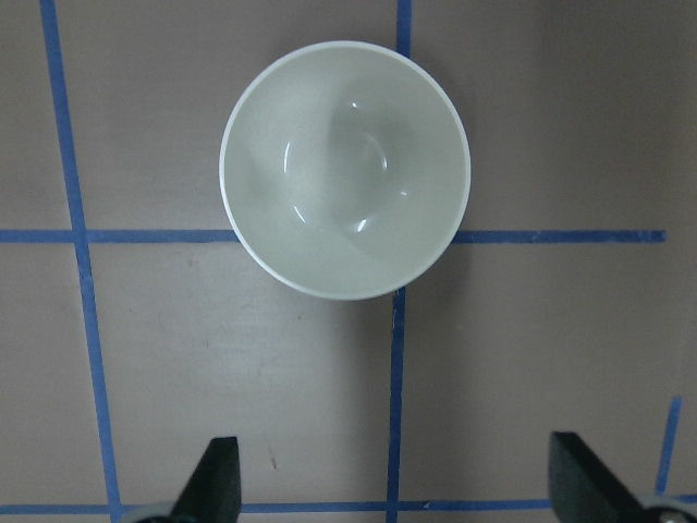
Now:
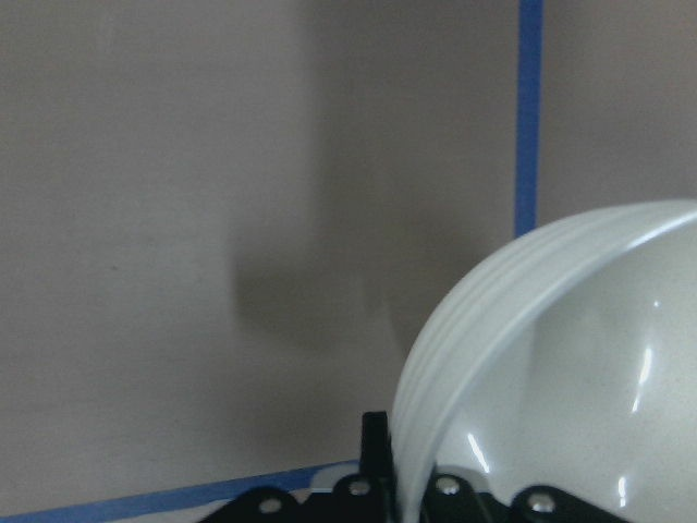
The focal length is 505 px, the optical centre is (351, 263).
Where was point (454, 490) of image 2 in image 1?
on the gripper
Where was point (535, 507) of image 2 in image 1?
on the gripper
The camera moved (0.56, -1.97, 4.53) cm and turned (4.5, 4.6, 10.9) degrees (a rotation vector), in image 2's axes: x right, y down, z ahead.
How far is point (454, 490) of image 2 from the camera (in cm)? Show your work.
Match in image 1: it moves with the camera, so can't triangulate
Depth by eye: about 11.1 cm
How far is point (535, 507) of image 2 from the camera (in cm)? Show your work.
Match in image 1: it moves with the camera, so can't triangulate
Depth by eye: about 10.2 cm
